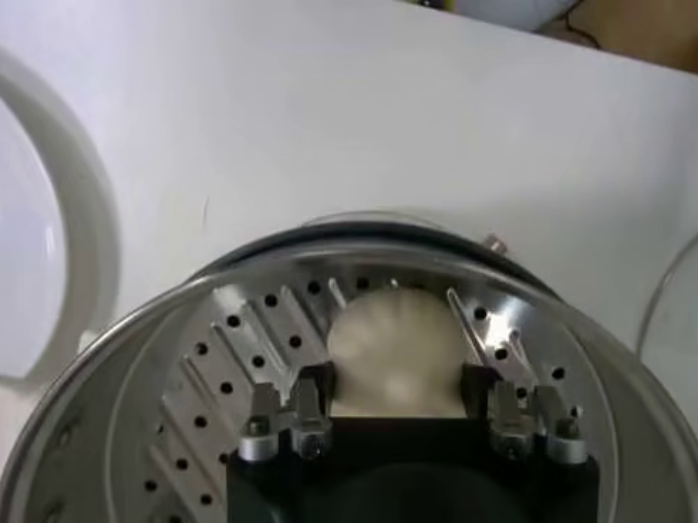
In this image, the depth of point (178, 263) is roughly 38.7 cm.
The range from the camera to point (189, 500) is 27.0 cm.
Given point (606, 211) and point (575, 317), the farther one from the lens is point (606, 211).
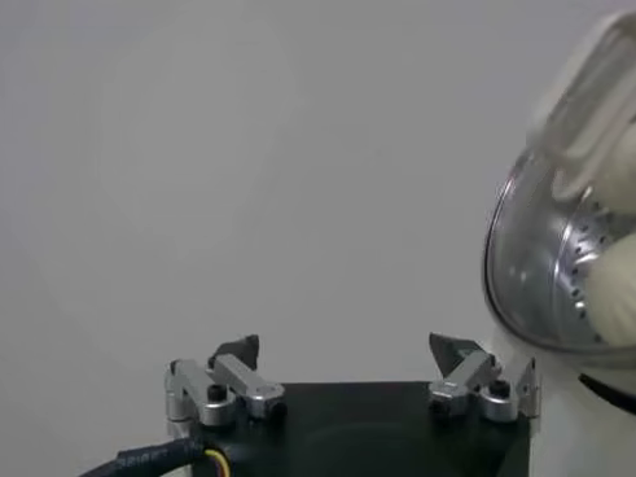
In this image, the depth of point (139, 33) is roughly 53.8 cm.
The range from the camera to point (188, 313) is 61.6 cm.
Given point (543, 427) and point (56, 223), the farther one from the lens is point (56, 223).
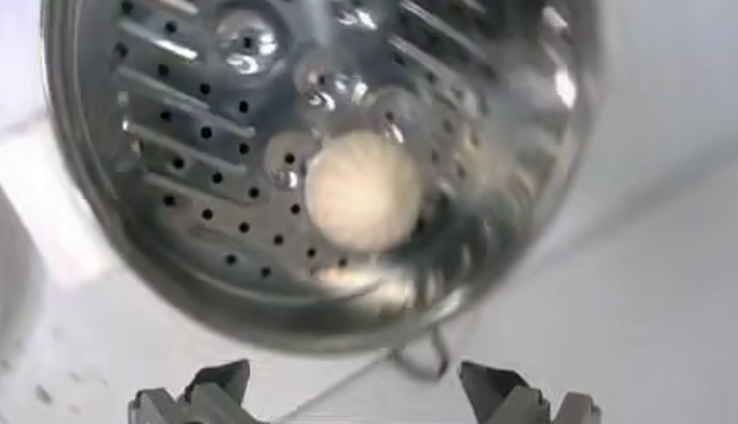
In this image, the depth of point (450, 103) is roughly 41.3 cm.
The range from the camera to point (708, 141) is 60.9 cm.
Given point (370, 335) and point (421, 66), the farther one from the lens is point (421, 66).
